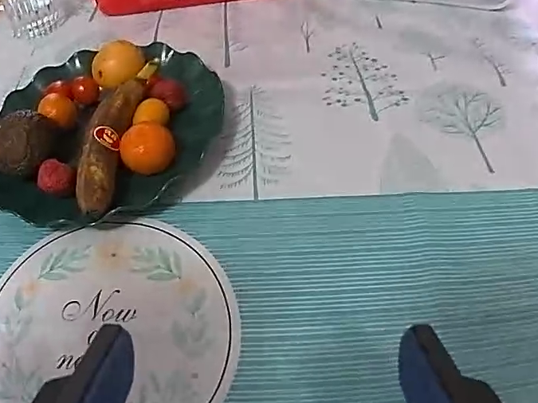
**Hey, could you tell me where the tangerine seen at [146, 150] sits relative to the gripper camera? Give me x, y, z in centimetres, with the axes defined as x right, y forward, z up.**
[-9.6, 38.3, 4.3]

